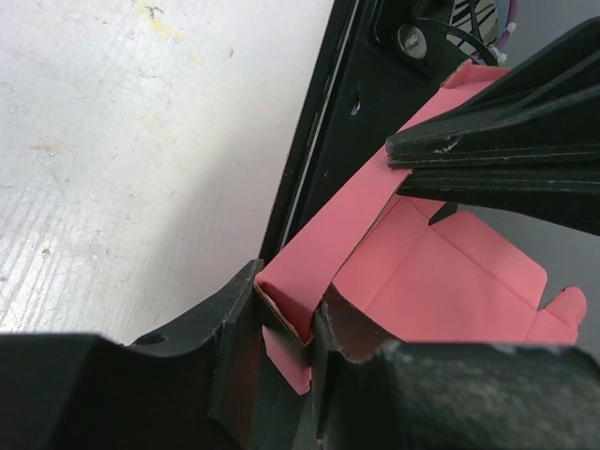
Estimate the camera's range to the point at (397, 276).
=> From the viewpoint of this photo, the point at (397, 276) is 0.186 metres away.
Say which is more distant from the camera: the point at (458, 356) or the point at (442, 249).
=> Between the point at (458, 356) and the point at (442, 249), the one lying at greater depth is the point at (442, 249).
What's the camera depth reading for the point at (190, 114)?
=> Looking through the camera, the point at (190, 114) is about 0.218 metres away.
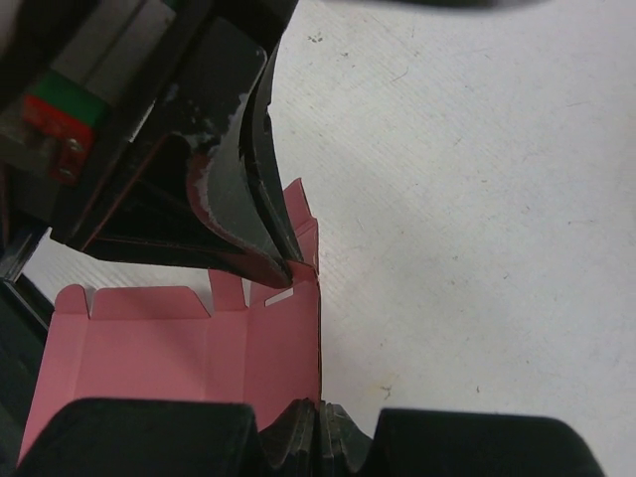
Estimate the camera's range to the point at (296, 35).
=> From the viewpoint of this photo, the point at (296, 35) is 0.256 metres away.
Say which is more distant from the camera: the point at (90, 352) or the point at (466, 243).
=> Between the point at (90, 352) and the point at (466, 243), the one lying at greater depth is the point at (466, 243).
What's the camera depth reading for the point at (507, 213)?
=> Looking through the camera, the point at (507, 213) is about 0.266 metres away.
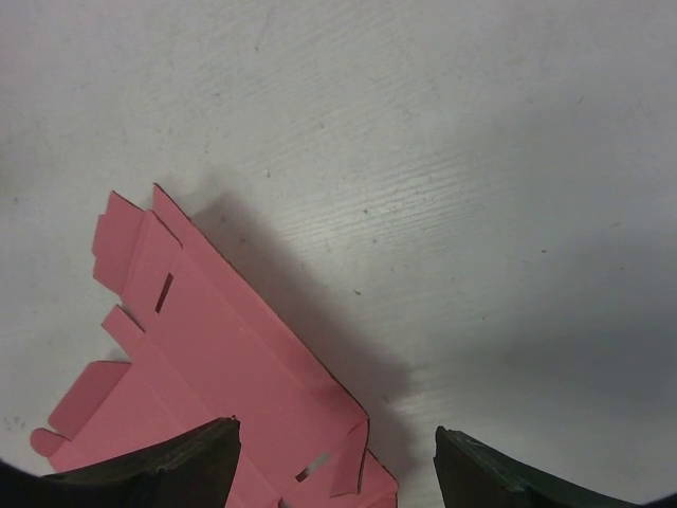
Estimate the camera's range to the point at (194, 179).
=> From the viewpoint of this photo, the point at (194, 179) is 0.223 metres away.
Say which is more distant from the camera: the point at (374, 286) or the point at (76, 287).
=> Between the point at (374, 286) and the point at (76, 287), the one lying at greater depth is the point at (76, 287).
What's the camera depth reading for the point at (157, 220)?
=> Looking through the camera, the point at (157, 220) is about 0.206 metres away.
